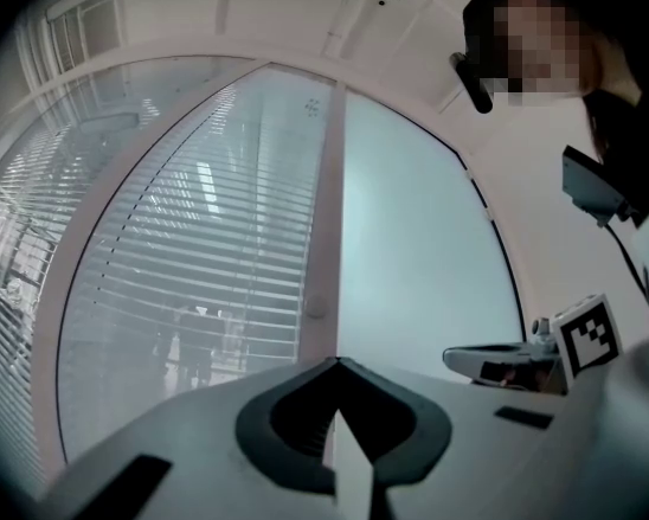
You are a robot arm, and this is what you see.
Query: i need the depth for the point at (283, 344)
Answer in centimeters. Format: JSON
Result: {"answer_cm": 23.0}
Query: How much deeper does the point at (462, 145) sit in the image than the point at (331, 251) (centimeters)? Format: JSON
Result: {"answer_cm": 84.1}
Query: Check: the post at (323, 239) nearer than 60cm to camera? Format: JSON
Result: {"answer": true}
